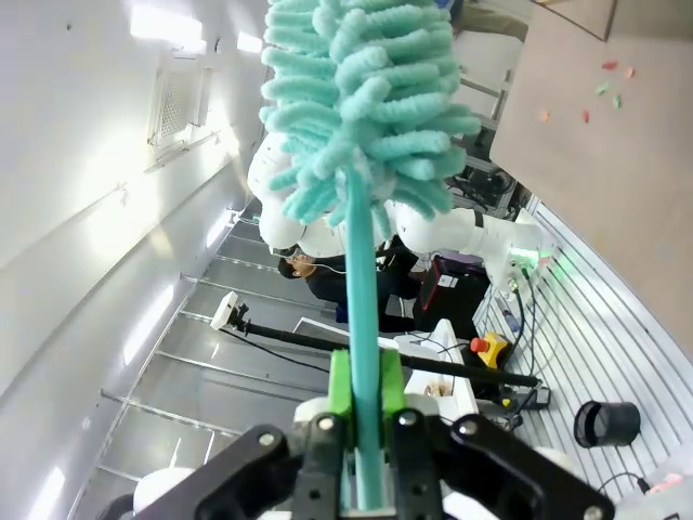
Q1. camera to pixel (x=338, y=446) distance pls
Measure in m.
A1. 0.1

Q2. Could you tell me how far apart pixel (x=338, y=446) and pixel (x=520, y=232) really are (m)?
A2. 0.8

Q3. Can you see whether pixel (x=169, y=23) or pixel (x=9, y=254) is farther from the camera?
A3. pixel (x=169, y=23)

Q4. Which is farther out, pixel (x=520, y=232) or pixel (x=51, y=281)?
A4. pixel (x=51, y=281)

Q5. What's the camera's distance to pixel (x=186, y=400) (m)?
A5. 3.1

